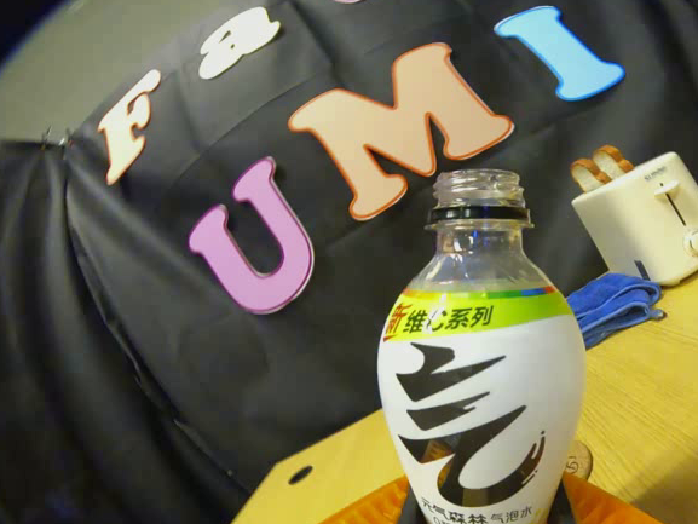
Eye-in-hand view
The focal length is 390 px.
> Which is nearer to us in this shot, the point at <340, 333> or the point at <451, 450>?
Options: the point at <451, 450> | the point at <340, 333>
the point at <451, 450>
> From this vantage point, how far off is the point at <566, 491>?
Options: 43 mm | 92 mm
92 mm
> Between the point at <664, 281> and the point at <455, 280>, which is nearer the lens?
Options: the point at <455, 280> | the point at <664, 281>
the point at <455, 280>
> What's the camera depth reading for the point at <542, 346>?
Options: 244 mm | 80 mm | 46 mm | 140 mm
80 mm
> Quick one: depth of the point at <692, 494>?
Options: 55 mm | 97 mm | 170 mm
97 mm
